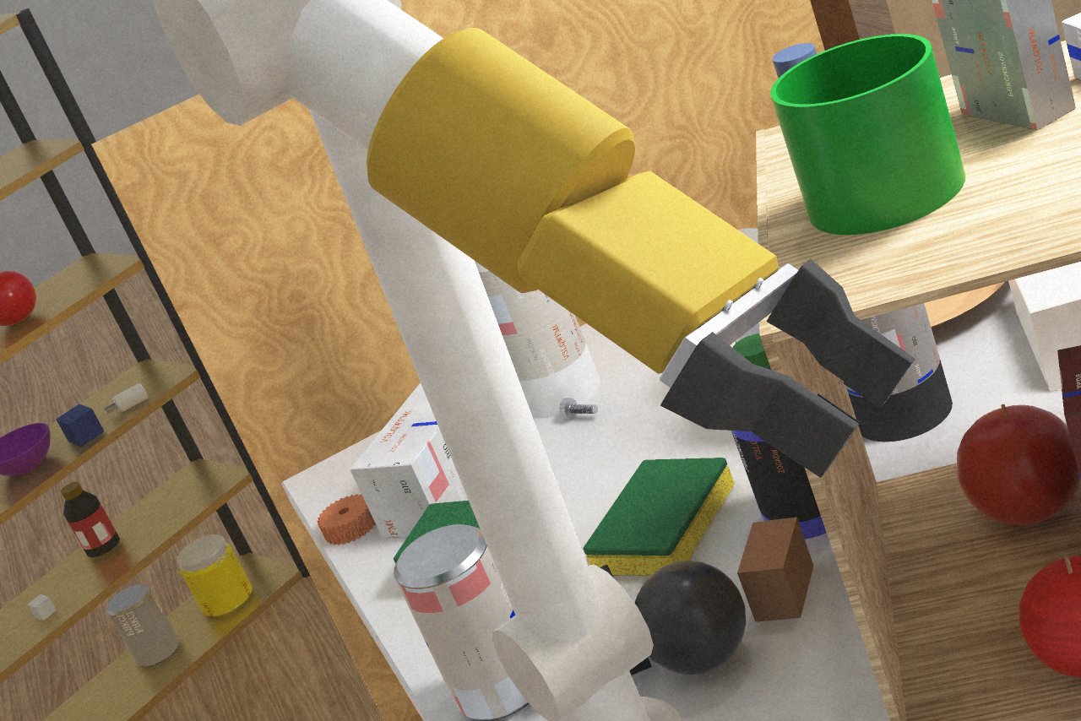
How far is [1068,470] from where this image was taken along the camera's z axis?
1.072 meters

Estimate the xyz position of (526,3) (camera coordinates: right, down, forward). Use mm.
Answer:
(-14, -353, 1668)

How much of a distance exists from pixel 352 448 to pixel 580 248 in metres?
1.044

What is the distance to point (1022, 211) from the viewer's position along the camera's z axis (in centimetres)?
86.7

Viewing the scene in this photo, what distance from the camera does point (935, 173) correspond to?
897 millimetres

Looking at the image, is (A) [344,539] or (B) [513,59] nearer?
(B) [513,59]

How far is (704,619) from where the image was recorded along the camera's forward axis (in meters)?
1.062

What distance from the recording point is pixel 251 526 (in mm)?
2947

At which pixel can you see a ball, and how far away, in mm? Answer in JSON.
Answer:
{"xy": [692, 616], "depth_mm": 1062}

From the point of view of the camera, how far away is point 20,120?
8.187ft

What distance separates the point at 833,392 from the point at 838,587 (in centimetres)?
14.2

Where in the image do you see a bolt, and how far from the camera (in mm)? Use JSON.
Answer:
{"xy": [574, 409], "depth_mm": 1461}

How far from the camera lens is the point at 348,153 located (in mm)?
804

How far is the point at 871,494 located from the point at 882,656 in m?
0.215

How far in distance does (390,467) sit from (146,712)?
1348mm

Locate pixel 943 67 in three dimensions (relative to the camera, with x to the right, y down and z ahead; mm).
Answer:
(386, -280, 1616)

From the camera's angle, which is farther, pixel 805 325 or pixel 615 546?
pixel 615 546

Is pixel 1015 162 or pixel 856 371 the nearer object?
pixel 856 371

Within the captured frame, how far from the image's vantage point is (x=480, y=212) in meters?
0.580
